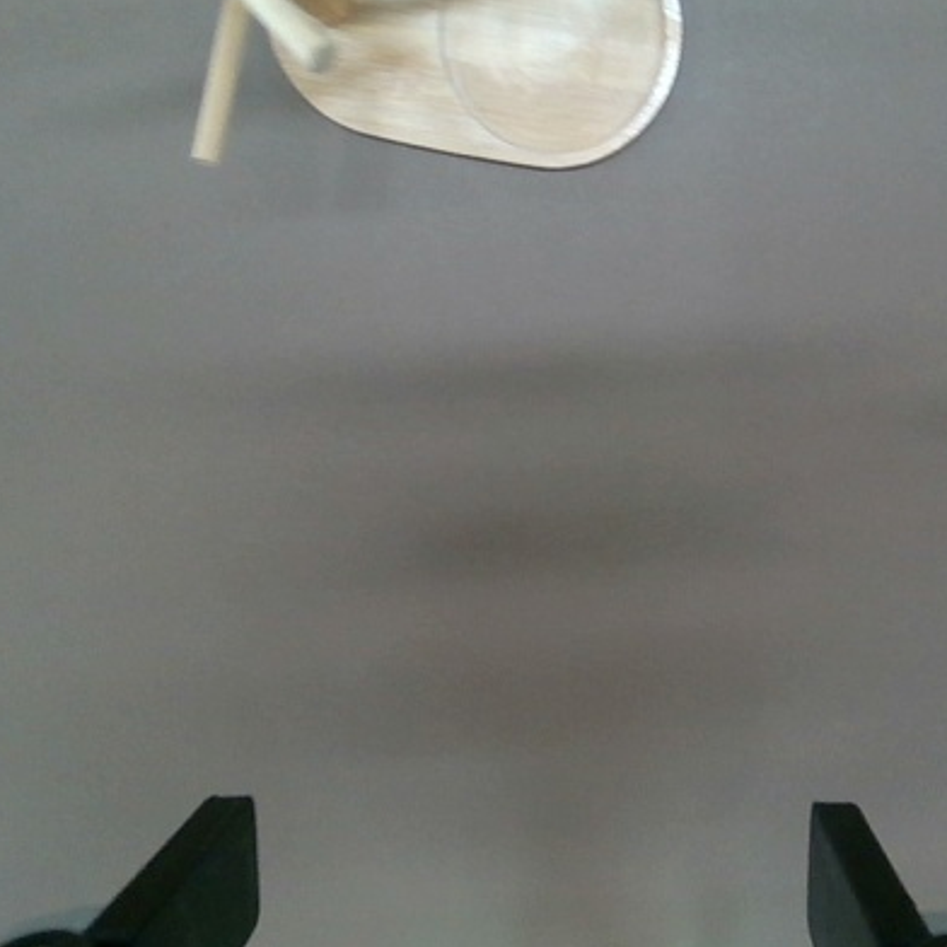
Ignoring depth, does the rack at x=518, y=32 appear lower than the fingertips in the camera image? No.
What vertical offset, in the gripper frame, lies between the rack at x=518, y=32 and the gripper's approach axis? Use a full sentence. In the tool frame, the up-or-down offset from the tool line to the rack at x=518, y=32 is 10.3 inches up.
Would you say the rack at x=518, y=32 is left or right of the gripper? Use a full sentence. Relative to the end effector, the rack at x=518, y=32 falls on the left.
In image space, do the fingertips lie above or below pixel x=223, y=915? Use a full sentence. In the 2D image, the fingertips are above pixel x=223, y=915.
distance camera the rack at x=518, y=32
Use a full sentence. Looking through the camera, the rack at x=518, y=32 is about 19.5 inches away.
